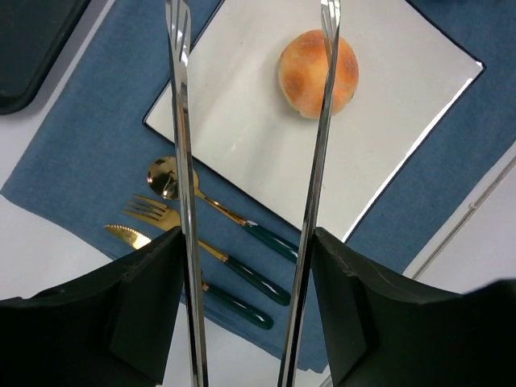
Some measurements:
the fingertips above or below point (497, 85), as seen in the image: below
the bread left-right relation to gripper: right
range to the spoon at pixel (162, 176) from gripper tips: 0.16 m
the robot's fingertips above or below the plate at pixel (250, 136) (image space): below
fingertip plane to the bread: 0.15 m
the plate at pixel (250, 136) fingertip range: 0.15 m
